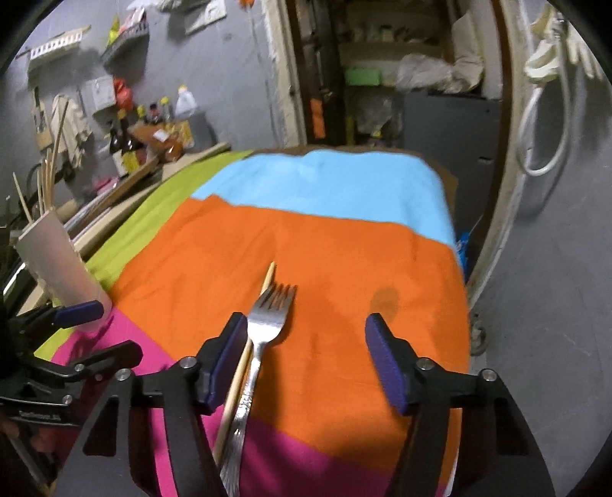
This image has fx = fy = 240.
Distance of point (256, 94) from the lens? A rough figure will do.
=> Approximately 23 in.
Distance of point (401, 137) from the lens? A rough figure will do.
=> Approximately 35 in.
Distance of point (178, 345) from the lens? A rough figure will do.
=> Approximately 6 in.
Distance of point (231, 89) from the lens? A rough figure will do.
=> Approximately 23 in.
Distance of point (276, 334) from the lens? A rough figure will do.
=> Approximately 6 in.
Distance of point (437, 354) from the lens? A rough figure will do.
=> Approximately 5 in.
